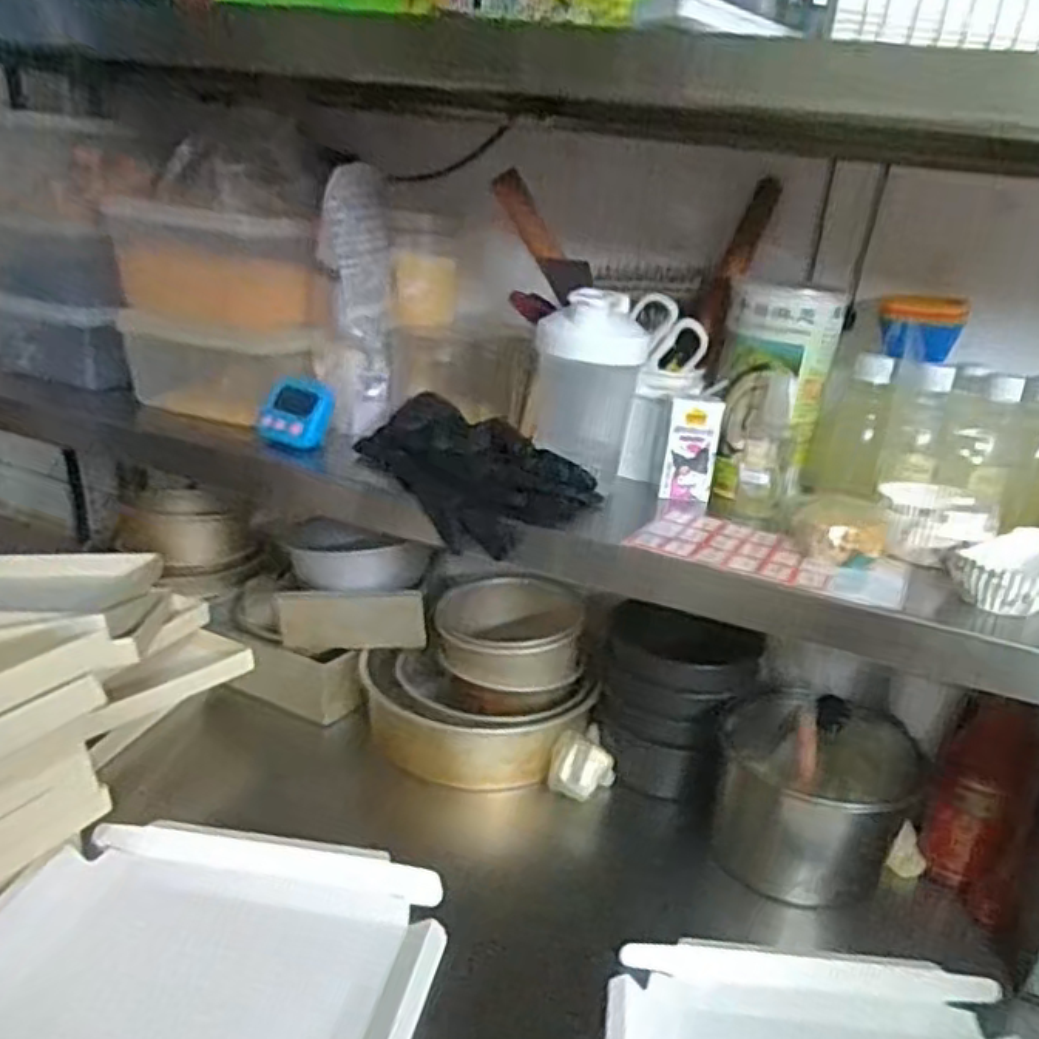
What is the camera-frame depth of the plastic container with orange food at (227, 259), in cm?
80.2
